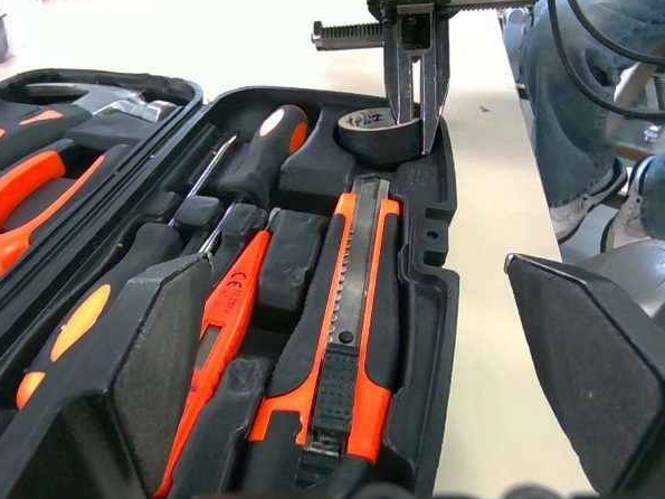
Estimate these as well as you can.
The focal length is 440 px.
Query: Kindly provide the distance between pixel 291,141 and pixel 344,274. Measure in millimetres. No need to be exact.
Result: About 103 millimetres, straight-line.
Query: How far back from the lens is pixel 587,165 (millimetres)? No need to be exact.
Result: Close to 954 millimetres.
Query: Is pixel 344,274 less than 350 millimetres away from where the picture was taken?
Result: yep
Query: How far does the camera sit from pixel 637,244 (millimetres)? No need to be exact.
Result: 382 millimetres.
